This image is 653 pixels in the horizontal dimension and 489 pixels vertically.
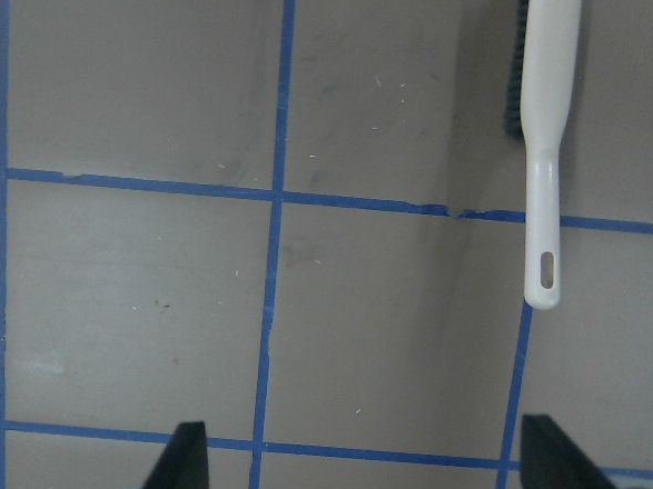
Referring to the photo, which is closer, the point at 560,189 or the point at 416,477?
the point at 560,189

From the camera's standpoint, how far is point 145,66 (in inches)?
17.32

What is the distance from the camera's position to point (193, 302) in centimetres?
47.1

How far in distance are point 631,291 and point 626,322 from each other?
1.17 inches

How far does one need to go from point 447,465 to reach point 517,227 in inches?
9.35

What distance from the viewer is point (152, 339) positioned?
476 mm

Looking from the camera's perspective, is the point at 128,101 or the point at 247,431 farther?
the point at 247,431

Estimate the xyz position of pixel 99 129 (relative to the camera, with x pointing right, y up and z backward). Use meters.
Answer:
(-0.198, 0.100, -0.447)

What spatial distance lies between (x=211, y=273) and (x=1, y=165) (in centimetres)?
20.7

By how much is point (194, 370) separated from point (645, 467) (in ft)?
1.466

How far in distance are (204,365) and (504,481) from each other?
1.021ft

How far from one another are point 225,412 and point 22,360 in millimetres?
194

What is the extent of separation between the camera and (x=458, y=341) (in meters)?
0.482

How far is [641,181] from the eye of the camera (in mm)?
463

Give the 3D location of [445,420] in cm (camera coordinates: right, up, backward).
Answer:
(11.3, -16.8, -49.3)

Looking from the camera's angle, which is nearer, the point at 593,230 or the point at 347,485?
the point at 593,230

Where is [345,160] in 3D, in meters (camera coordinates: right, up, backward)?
(0.017, 0.074, -0.455)

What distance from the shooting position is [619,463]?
50.3cm

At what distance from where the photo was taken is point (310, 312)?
475 mm

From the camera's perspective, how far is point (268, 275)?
469mm

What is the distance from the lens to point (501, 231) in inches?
18.40
